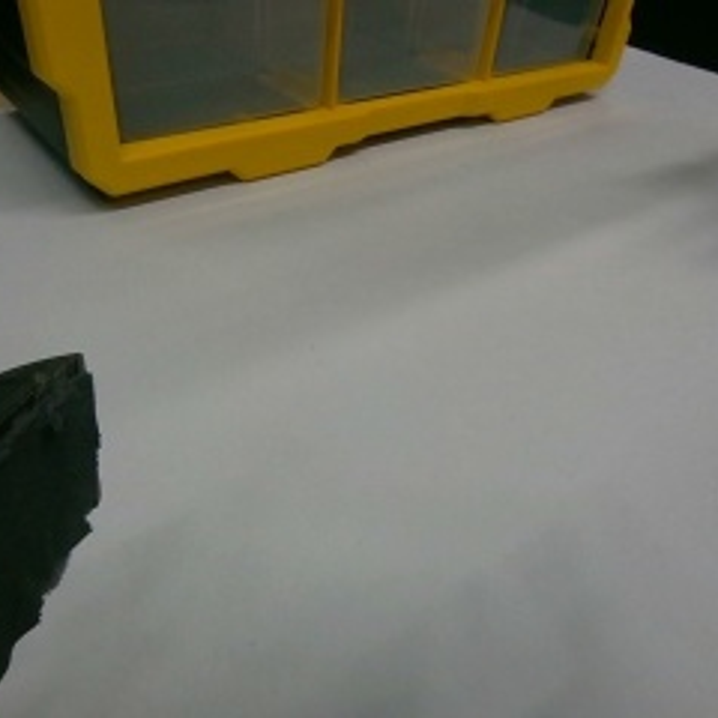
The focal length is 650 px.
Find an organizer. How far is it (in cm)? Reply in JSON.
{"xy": [175, 91], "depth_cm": 29.0}
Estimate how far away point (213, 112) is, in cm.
30.7
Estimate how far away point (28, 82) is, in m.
0.298
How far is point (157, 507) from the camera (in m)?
0.174
